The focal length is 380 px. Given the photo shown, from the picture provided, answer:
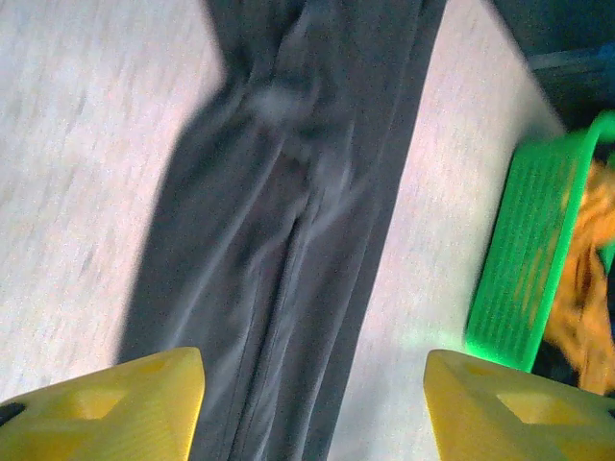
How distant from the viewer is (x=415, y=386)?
0.467m

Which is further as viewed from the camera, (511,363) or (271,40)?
(511,363)

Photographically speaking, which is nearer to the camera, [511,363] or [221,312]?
[221,312]

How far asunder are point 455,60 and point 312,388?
1.149 feet

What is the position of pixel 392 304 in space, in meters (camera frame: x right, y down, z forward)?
(0.090, 0.079, 0.396)

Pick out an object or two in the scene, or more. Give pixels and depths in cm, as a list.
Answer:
- green basket [524,259]: 45.9 cm

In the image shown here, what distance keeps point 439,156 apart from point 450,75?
0.265 feet

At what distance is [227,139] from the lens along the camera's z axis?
236 mm

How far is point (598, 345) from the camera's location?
48.5 centimetres

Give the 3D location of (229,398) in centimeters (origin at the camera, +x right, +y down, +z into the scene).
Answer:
(-6.0, 12.8, 28.3)

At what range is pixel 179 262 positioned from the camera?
233 millimetres

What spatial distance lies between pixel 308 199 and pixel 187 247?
95 millimetres

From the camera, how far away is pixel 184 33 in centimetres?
20.9

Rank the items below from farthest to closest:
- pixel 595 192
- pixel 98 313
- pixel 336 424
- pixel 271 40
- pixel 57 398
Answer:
pixel 595 192 > pixel 336 424 > pixel 271 40 > pixel 98 313 > pixel 57 398

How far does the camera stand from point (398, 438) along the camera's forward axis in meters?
0.466

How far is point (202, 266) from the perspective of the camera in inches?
9.66

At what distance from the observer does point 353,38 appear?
11.11 inches

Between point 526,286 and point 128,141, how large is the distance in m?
0.454
